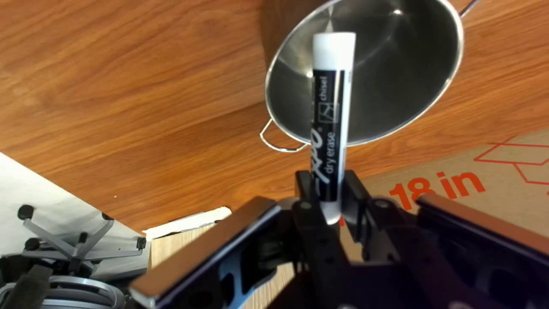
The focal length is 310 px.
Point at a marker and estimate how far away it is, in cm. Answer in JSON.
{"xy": [329, 113], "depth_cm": 14.2}
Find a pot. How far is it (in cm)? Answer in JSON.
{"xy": [399, 92], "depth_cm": 18.2}
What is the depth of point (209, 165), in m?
0.298
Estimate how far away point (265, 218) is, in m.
0.119
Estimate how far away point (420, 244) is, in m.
0.095
